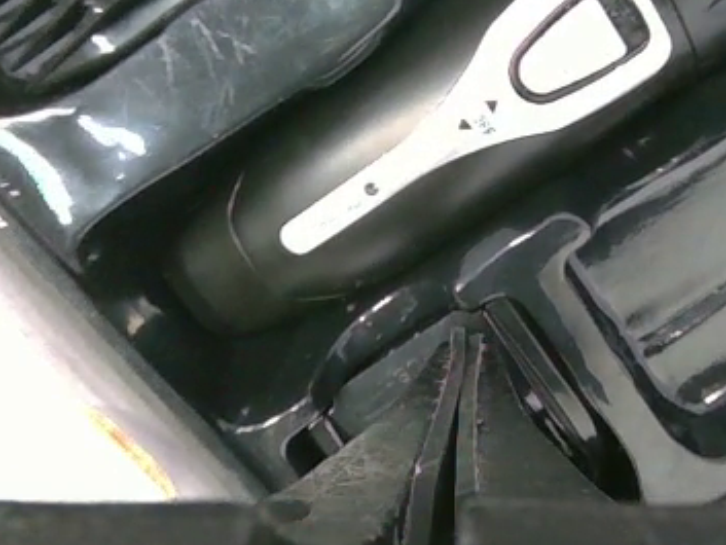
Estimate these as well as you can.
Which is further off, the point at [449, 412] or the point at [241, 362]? The point at [241, 362].
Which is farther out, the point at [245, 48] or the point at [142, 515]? The point at [245, 48].
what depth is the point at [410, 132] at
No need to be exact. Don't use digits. Fourteen centimetres.
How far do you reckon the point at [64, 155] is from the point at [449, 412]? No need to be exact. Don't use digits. Eight centimetres.
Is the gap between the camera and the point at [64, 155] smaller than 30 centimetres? Yes.
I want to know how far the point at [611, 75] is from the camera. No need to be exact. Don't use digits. Thirteen centimetres.
